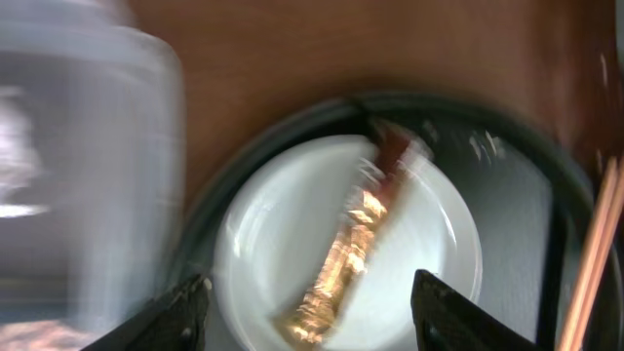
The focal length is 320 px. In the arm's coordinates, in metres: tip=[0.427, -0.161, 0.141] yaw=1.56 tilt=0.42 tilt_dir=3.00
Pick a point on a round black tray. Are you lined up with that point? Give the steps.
Round black tray: at (523, 185)
Going straight down, the gripper lands at: (299, 213)
Gap right in the picture ≈ 0.180 m
Gap up in the picture ≈ 0.022 m
Picture right, in the arm's axes = (cos(yaw), sin(yaw)) = (cos(1.56), sin(1.56)) = (0.011, 1.000)
Picture up, in the arm's axes = (-sin(yaw), cos(yaw)) = (-1.000, 0.011)
Move = gap right × picture right + gap up × picture up = 0.180 × (0.011, 1.000) + 0.022 × (-1.000, 0.011) = (-0.020, 0.180) m
Goal = tip + move = (0.427, -0.161) + (-0.020, 0.180) = (0.407, 0.019) m
Distance to move = √((-0.020)² + 0.180²) = 0.181 m
Lined up (within 0.02 m)? 0.181 ≥ 0.02, so no
